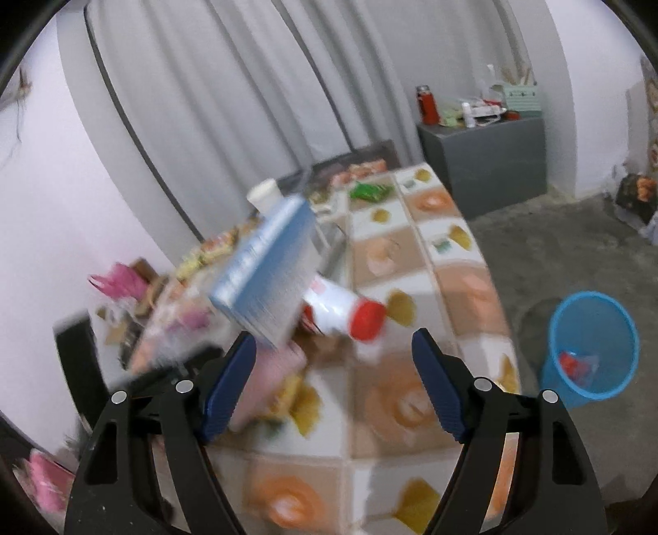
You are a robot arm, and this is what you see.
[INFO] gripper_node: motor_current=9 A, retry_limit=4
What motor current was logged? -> 9 A
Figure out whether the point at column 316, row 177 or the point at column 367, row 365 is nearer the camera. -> The point at column 367, row 365.
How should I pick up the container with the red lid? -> Grip its white body gently, keeping it level.
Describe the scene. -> A cluttered table with a checked, floral-patterned cover stands in front of grey curtains, with a blue and white box and a red-lidded container among the items on it. A blue bin sits on the concrete floor to the right, and a grey cabinet with assorted items on top stands in the back. Two black gripper fingers with blue pads reach in from the bottom.
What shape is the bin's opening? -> The bin's opening is round.
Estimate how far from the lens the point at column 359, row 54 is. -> About 74.2 cm.
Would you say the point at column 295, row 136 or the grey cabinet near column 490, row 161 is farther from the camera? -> The point at column 295, row 136.
